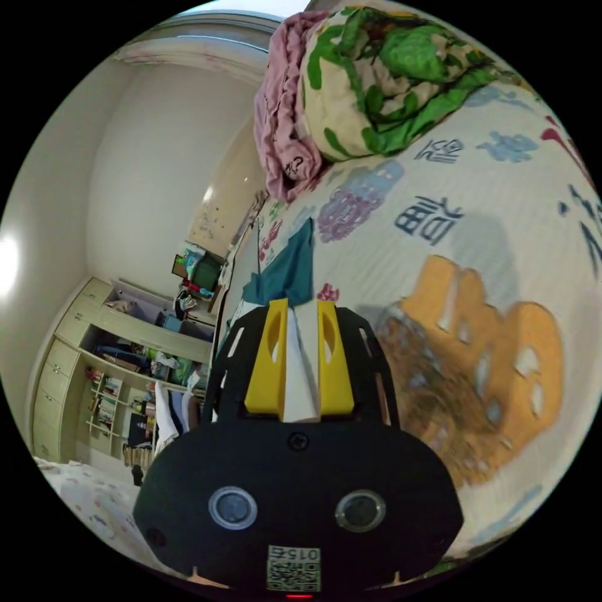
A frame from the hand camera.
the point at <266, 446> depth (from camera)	4.3 centimetres.
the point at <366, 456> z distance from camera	3.9 centimetres.
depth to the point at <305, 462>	3.9 centimetres.
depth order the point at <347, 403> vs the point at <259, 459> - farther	The point at <347, 403>.
